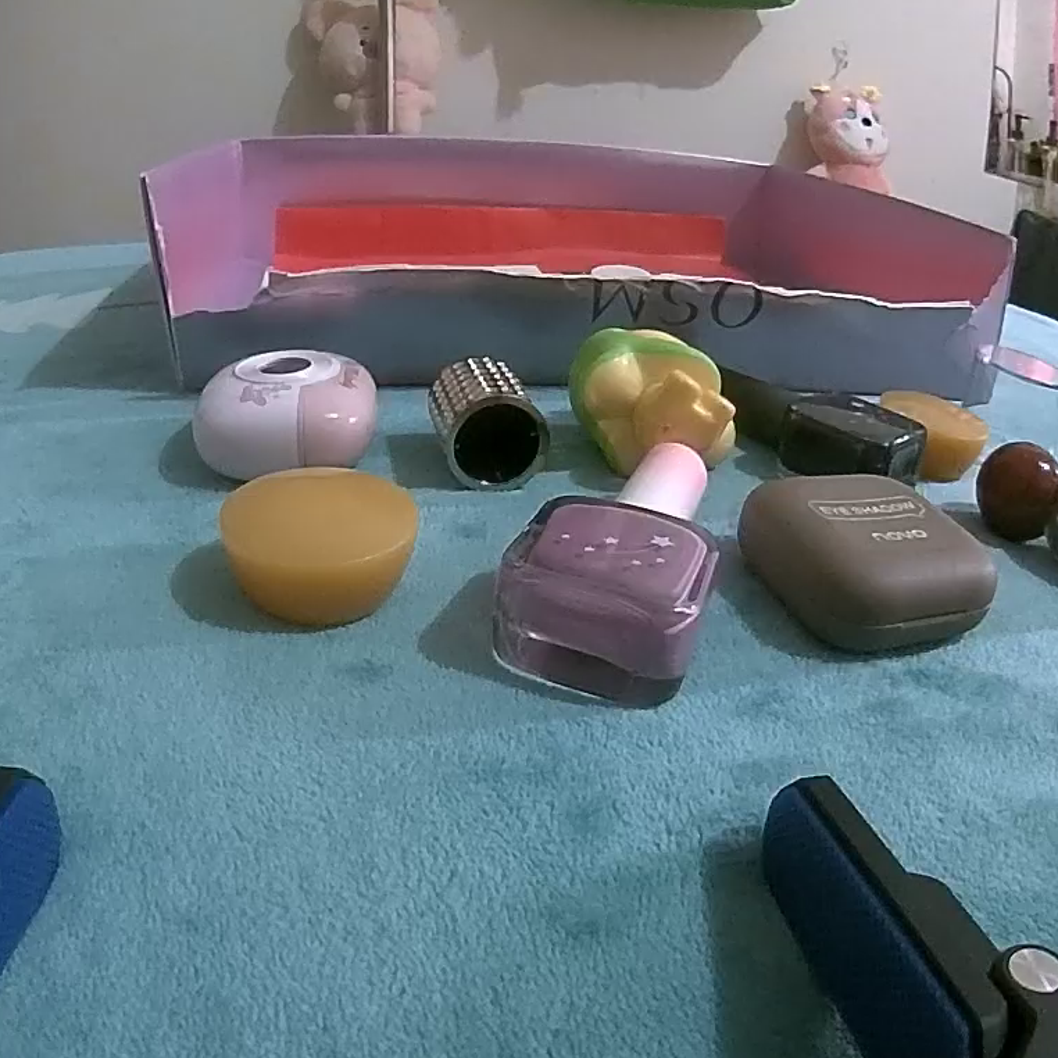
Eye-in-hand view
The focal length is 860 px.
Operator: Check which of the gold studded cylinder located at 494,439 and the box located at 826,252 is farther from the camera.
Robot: I'd go with the box.
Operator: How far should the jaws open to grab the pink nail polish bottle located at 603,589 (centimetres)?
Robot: About 3.4 centimeters.
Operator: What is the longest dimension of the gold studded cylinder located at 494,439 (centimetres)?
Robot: About 3.5 centimeters, I think.
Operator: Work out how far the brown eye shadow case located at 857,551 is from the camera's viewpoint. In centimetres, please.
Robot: Roughly 14.6 centimeters.
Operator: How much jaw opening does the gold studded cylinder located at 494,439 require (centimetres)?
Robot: Something like 2.4 centimeters.
